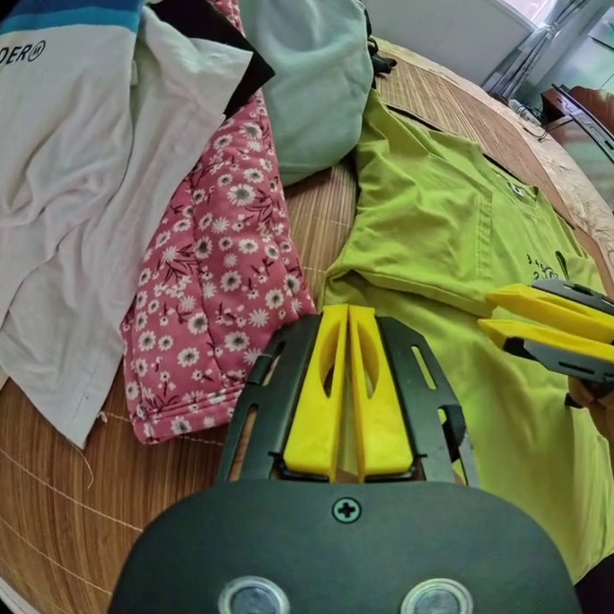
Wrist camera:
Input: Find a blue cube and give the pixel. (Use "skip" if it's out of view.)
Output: skip
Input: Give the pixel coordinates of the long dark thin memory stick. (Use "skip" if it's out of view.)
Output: skip
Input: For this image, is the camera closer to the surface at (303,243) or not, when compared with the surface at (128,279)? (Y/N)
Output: N.
